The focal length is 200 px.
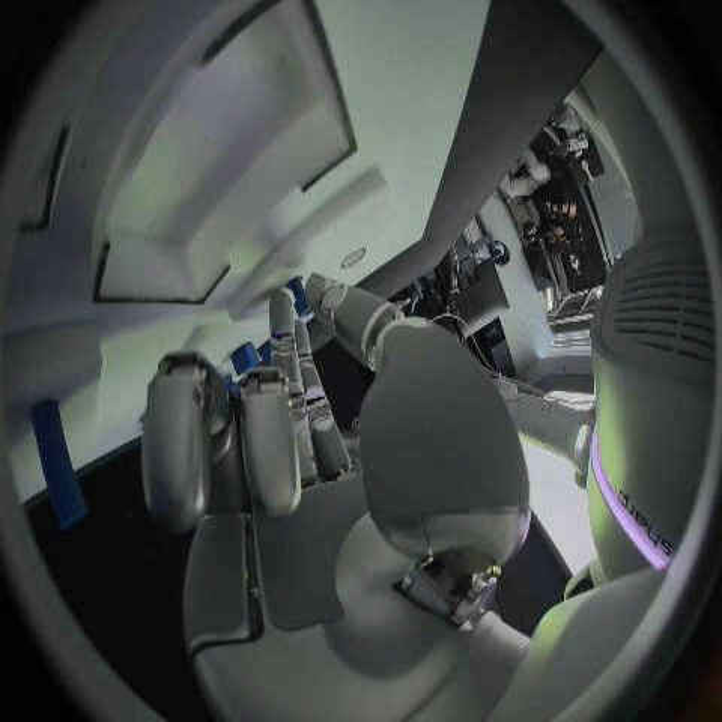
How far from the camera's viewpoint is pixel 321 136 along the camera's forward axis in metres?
0.039

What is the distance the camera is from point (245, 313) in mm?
127

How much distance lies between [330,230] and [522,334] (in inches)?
132.71

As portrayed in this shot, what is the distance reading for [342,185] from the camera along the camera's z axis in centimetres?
8.1

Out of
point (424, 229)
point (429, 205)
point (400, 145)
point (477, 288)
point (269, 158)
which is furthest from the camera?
point (477, 288)

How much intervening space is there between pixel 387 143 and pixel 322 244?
5.7 cm

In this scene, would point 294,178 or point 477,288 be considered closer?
point 294,178

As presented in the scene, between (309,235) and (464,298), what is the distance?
1.544 m

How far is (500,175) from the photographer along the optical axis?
16.4 cm

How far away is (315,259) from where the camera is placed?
12.0 cm

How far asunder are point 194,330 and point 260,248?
0.206 feet

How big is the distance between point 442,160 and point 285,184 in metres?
0.115

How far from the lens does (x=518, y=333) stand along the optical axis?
2407mm

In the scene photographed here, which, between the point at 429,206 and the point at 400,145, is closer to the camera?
the point at 400,145

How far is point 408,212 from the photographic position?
15.0cm

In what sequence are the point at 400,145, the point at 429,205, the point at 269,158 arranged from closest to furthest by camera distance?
the point at 269,158 → the point at 400,145 → the point at 429,205

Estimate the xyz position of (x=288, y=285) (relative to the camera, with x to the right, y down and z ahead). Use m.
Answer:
(-0.046, -0.040, 0.126)

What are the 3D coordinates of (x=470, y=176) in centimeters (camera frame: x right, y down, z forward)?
(10.5, -13.7, 14.2)

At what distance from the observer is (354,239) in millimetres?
130

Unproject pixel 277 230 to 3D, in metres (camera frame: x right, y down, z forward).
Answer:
(-0.037, -0.047, 0.081)

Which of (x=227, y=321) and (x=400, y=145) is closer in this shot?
(x=400, y=145)

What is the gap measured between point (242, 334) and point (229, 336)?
0.015 m

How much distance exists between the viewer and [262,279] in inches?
4.19
